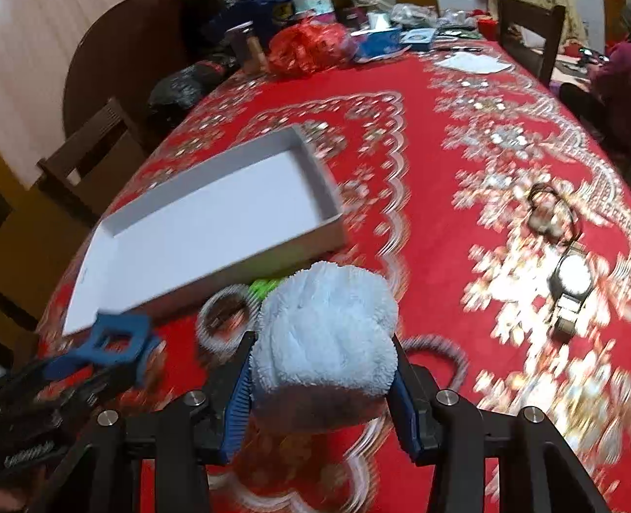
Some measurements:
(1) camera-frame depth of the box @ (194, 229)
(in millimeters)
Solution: Somewhere near 342 millimeters.
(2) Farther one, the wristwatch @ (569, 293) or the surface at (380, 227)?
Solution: My answer is the surface at (380, 227).
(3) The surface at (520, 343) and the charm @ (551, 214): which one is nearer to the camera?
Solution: The surface at (520, 343) is closest.
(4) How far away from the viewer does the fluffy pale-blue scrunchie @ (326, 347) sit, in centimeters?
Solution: 8.5 centimeters from the camera.
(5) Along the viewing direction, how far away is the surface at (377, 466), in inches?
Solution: 5.7 inches or so.
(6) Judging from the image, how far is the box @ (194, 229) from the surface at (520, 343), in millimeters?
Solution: It's about 346 millimeters.
